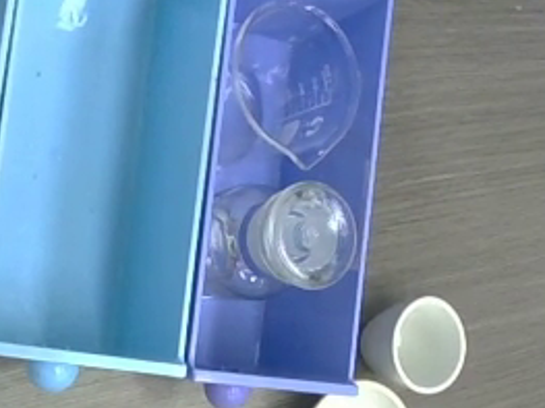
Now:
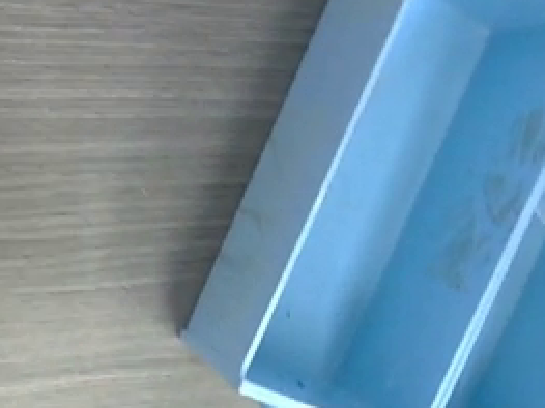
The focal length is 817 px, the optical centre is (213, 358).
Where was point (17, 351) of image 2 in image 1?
out of view
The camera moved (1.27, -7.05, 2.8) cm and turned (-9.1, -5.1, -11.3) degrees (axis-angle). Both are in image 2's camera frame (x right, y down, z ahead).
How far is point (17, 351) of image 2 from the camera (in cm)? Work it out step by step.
Match in image 1: out of view, so can't triangulate
Depth ≈ 30.3 cm
